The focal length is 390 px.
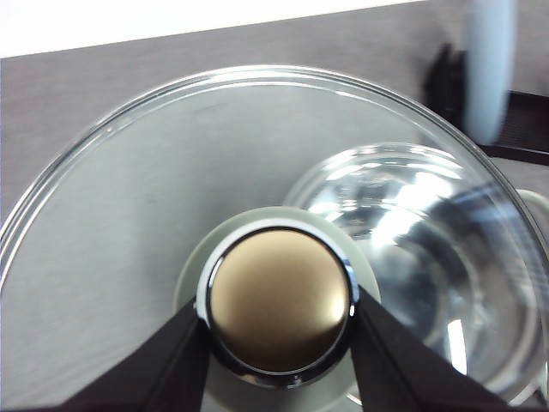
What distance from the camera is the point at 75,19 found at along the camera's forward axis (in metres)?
0.57

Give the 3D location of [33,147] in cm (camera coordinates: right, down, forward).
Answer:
(-33.9, -7.8, 52.6)

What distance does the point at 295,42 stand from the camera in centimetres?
64.1

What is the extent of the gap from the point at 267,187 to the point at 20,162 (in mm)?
326

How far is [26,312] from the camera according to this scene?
42.4 cm

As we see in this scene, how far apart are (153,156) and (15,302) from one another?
0.23 meters

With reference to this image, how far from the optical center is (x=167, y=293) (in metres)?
0.44

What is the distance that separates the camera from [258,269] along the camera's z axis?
0.347 ft

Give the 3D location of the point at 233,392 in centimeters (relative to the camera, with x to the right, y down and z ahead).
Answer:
(-1.4, 5.1, 10.6)

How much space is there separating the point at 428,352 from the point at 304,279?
0.03 m

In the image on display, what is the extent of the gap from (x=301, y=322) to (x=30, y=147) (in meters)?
0.56

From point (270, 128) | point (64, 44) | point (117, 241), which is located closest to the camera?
point (117, 241)

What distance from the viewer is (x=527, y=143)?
1.812ft

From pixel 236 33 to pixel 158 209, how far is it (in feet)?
1.10

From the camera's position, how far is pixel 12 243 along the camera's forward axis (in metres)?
0.16

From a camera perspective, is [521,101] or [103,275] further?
[521,101]

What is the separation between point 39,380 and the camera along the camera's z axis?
1.290ft

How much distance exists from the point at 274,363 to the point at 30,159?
0.55 meters

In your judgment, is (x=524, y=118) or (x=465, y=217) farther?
(x=524, y=118)

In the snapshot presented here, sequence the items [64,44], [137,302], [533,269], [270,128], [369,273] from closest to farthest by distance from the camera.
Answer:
[369,273], [533,269], [137,302], [270,128], [64,44]

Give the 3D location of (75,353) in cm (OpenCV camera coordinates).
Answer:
(-21.9, 15.4, 40.7)

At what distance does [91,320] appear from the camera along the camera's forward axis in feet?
1.39

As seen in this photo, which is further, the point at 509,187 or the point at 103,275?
the point at 103,275
